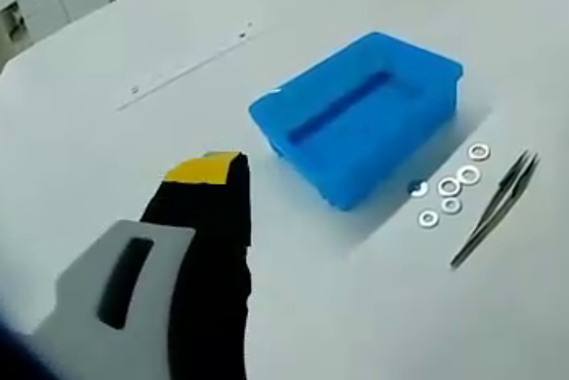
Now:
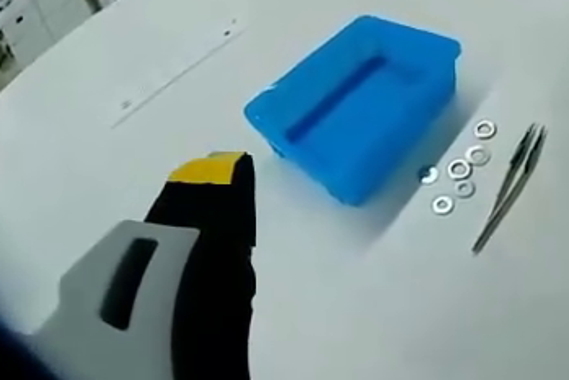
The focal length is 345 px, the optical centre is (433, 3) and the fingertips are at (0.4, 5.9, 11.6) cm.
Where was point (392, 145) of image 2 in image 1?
[386, 157]
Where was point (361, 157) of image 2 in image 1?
[356, 165]
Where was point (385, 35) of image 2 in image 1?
[392, 52]
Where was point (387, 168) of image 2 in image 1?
[379, 178]
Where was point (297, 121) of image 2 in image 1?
[300, 125]
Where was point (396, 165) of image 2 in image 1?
[389, 176]
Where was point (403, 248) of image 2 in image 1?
[388, 257]
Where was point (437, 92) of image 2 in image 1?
[436, 110]
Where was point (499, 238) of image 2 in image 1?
[481, 255]
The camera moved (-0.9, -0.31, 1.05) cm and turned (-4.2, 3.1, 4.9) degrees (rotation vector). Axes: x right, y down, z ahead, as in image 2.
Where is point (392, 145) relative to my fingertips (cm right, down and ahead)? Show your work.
Match in image 1: (386, 157)
Lens distortion: too large to triangulate
Depth by eye ≈ 24.2 cm
Right of the camera ≈ -3.1 cm
Down from the camera ≈ 10.7 cm
From the fingertips = (right, down, depth) - fingertips = (-3.1, 10.7, 24.2) - (0.4, 5.9, 11.6) = (-3.5, 4.8, 12.6) cm
Would the fingertips close on that exact spot? no
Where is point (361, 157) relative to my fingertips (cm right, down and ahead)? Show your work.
Match in image 1: (356, 165)
Lens distortion: too large to triangulate
Depth by eye ≈ 21.0 cm
Right of the camera ≈ -4.8 cm
Down from the camera ≈ 10.3 cm
From the fingertips = (right, down, depth) - fingertips = (-4.8, 10.3, 21.0) - (0.4, 5.9, 11.6) = (-5.2, 4.4, 9.4) cm
Would the fingertips close on that exact spot? no
